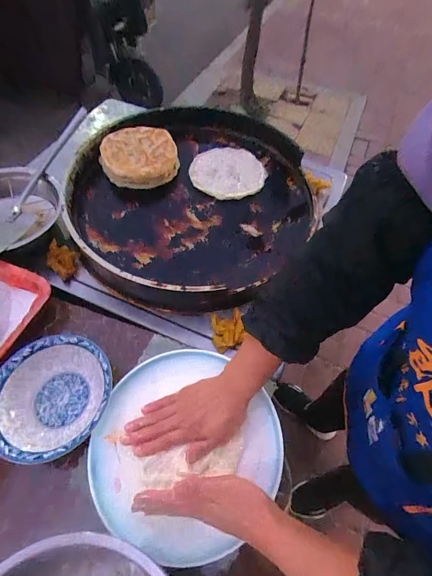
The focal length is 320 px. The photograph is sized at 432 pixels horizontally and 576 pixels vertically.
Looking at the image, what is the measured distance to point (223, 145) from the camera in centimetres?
83.8

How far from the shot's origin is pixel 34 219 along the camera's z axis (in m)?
0.67

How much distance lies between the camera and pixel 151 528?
389 mm

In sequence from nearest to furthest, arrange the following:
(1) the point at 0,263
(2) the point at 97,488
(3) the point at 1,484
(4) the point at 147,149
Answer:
(2) the point at 97,488
(3) the point at 1,484
(1) the point at 0,263
(4) the point at 147,149

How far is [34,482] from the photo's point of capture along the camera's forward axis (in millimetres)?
441

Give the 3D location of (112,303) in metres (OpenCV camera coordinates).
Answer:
(-0.201, 0.030, 0.619)

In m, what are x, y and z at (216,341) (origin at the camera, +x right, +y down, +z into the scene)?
(0.001, 0.098, 0.580)

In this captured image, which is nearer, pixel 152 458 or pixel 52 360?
pixel 152 458

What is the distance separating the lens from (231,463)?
16.87 inches

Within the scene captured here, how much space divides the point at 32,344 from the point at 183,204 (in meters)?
0.42

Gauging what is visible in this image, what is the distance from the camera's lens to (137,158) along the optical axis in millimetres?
722

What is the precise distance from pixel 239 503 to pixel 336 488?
36.99 inches

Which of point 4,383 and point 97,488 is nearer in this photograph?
point 97,488

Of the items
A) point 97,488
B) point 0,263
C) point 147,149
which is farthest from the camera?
point 147,149

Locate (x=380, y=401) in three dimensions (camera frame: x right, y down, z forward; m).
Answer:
(0.237, 0.163, 0.459)

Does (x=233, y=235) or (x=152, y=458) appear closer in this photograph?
(x=152, y=458)

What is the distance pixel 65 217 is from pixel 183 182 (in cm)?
27.9

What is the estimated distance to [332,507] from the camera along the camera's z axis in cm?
102.1

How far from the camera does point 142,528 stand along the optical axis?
38.8 centimetres

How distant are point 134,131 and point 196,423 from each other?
0.68 meters

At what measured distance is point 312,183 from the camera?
78.9 cm

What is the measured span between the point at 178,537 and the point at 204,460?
0.09 metres

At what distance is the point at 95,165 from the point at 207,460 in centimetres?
66.9
